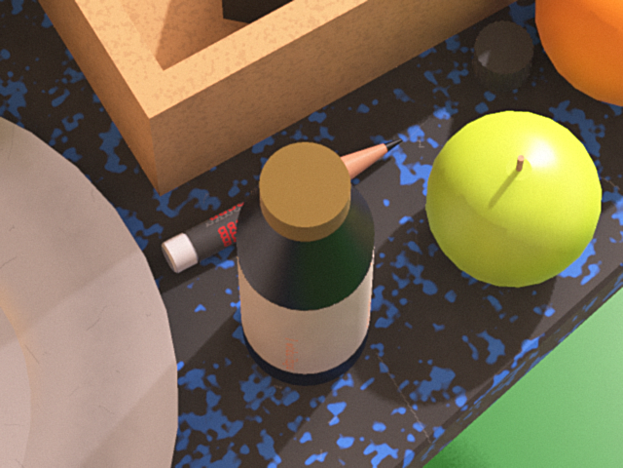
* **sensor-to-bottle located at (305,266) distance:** 913 millimetres
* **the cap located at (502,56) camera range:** 1046 millimetres
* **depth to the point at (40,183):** 1032 millimetres
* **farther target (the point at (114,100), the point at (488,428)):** The point at (488,428)
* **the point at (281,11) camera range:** 989 millimetres
